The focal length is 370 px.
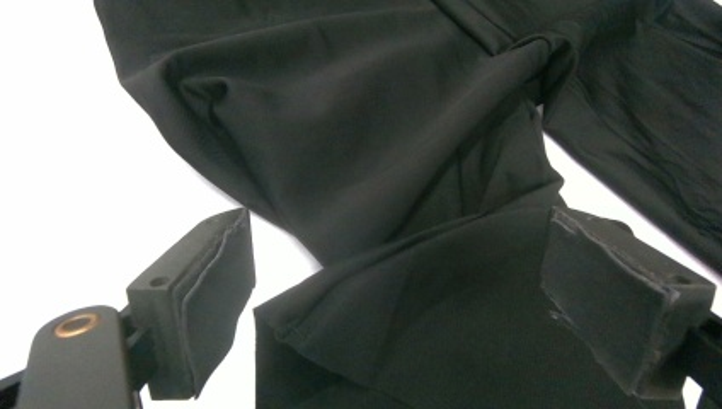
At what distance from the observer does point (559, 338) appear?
0.479 ft

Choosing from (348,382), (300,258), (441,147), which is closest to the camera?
(348,382)

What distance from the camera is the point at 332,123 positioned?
0.167m

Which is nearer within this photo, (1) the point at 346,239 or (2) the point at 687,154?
(1) the point at 346,239

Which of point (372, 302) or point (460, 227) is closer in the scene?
point (372, 302)

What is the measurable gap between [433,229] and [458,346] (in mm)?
48

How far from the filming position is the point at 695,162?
21.6cm

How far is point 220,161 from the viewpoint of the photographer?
0.506 ft

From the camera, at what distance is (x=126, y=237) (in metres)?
0.139

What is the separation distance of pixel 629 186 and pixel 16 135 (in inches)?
12.01

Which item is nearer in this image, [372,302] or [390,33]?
[372,302]

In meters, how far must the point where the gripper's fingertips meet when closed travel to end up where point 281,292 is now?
0.047

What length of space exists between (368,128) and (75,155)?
0.406ft

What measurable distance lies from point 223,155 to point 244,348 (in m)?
0.079

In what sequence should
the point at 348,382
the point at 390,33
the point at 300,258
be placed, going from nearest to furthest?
1. the point at 348,382
2. the point at 300,258
3. the point at 390,33

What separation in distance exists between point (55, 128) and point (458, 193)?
0.177 metres

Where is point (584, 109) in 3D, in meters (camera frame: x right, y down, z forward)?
(0.149, -0.063, 0.245)

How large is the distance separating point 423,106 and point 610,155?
13.3cm

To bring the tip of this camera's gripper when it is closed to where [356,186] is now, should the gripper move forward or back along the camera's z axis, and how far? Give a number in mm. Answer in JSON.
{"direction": "forward", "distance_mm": 48}

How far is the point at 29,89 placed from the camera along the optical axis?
160 millimetres

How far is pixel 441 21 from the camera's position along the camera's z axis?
22.4cm

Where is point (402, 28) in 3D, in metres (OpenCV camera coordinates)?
(0.023, -0.099, 0.207)

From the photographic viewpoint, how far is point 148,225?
0.143 meters

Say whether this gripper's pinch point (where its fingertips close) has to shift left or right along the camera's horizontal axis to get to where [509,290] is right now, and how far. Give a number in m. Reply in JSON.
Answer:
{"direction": "right", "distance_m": 0.053}

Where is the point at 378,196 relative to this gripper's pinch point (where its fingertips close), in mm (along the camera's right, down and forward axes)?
(-2, -11, 43)

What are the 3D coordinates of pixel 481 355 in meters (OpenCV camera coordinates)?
(0.044, 0.055, 0.135)

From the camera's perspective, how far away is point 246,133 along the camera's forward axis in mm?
155
